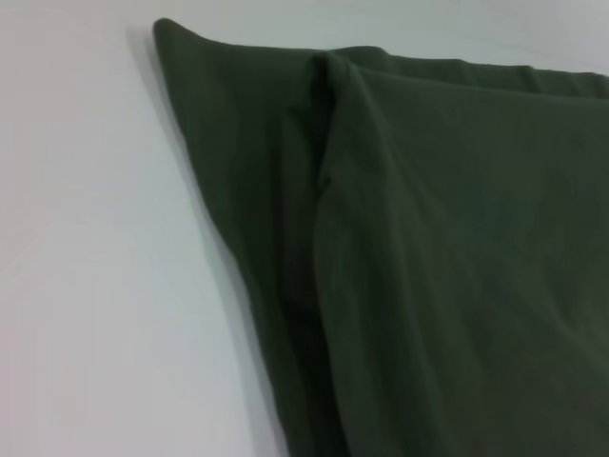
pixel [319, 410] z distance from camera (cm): 21.2
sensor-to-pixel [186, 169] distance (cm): 24.9
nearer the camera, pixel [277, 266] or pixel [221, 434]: pixel [221, 434]
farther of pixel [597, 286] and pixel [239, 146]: pixel [597, 286]
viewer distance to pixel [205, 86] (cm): 27.6
